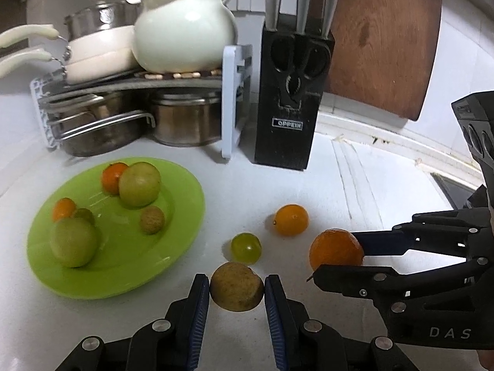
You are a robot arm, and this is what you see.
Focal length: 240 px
Tell me the width of the small orange in the real world. A rough figure will do. Answer: ~4cm
Which is at less depth: the black knife block or the small orange? Answer: the small orange
how far apart the small orange at 291,220 and the small tan-brown fruit at 236,287
A rough figure will do. Answer: ~13cm
Report the point-to-point distance between the green plate at 162,268 and the round green fruit at 246,247. A rough figure will do. Answer: ~7cm
